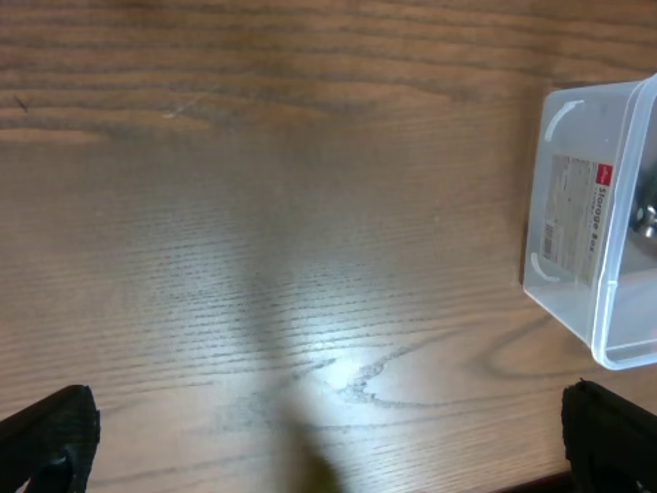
Report the depth value at the surface at (598, 260). -> roughly 26.1 centimetres
Depth of the surface at (208, 162) from the viewer? -> roughly 28.6 centimetres
What's the depth of the surface at (314, 363) in this frame? -> roughly 34.9 centimetres
Could you estimate how far the surface at (136, 288) is from the camera? -> roughly 30.2 centimetres
